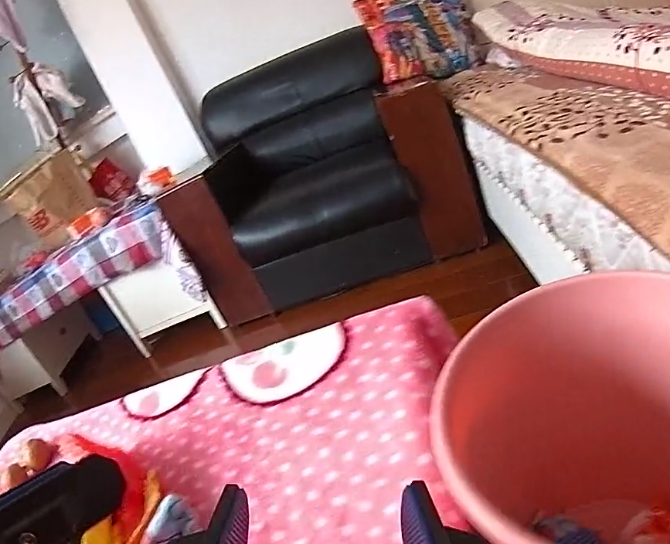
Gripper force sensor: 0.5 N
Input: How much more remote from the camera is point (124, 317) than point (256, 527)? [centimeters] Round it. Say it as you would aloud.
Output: one hundred forty-three centimetres
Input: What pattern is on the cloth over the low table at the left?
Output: It has a checked pattern.
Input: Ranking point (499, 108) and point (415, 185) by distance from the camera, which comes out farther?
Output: point (415, 185)
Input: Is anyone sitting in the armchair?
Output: No, the armchair is empty.
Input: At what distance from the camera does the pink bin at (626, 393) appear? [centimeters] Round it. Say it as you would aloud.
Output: thirty centimetres
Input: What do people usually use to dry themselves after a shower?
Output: A towel
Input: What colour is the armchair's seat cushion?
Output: Black
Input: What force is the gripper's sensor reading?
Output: 0.5 N
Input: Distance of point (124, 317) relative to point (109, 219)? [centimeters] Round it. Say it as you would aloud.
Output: thirty-eight centimetres
